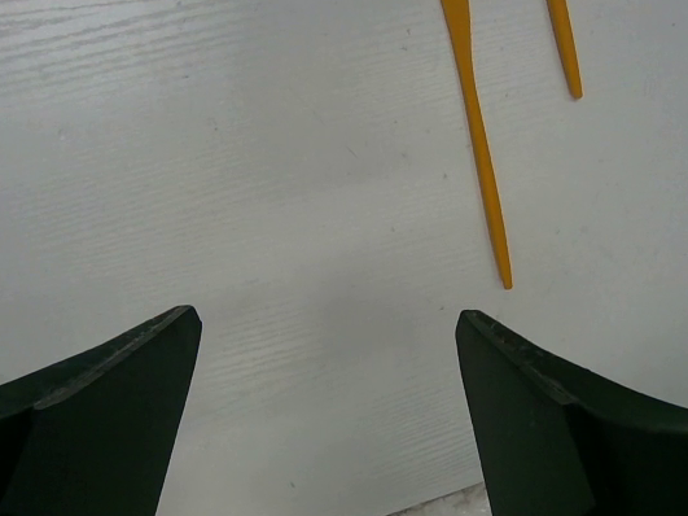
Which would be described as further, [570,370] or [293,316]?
[293,316]

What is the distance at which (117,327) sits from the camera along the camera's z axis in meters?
0.248

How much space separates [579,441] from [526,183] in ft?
0.740

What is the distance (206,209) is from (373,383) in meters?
0.131

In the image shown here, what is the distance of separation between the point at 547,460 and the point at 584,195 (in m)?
0.238

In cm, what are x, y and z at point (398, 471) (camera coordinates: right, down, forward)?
(3.2, 12.7, 29.9)

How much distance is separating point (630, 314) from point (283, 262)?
0.217m

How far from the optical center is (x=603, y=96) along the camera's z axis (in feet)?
0.906

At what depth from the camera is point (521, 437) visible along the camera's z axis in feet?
0.318

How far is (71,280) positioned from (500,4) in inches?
9.88

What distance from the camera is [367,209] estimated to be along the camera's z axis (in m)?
0.262

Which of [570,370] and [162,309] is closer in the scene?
[570,370]

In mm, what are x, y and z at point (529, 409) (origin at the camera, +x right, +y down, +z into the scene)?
(34, 28, 93)

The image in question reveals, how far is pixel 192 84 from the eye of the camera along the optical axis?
23.3cm

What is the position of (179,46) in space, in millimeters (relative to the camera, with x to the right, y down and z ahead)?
(-74, -96, 228)

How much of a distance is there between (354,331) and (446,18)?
166mm

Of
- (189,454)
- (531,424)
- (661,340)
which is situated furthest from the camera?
(661,340)

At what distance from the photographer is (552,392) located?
0.084 meters

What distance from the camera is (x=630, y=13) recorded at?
0.885ft

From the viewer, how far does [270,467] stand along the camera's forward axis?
281mm

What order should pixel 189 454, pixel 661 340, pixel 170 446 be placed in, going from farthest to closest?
pixel 661 340, pixel 189 454, pixel 170 446

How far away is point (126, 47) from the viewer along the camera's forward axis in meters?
0.224

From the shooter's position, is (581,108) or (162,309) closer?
(162,309)
